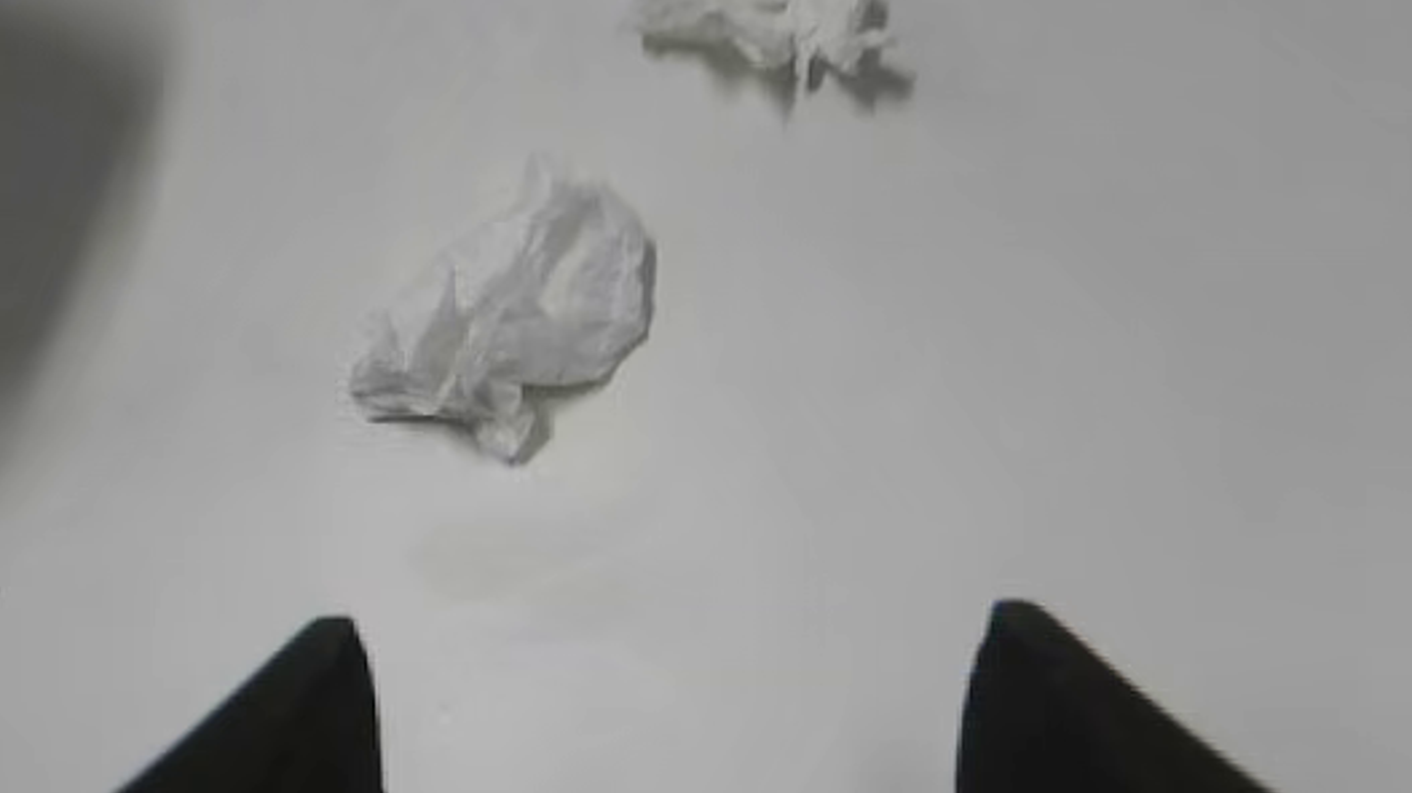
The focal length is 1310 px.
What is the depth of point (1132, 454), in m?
0.284
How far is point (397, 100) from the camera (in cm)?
32.9
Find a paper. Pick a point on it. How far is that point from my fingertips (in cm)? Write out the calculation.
Where the fingertips would meet: at (673, 720), depth ≈ 12.1 cm
Paper: at (534, 304), depth ≈ 28.4 cm
Forward = object depth - fingertip depth = 28.4 - 12.1 = 16.3 cm
Right of the fingertips ≈ -3.2 cm
Down from the fingertips ≈ -5.6 cm
Distance = √(forward² + right² + down²) = √(16.3² + (-3.2)² + (-5.6)²) = 17.5 cm
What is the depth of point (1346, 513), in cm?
27.6
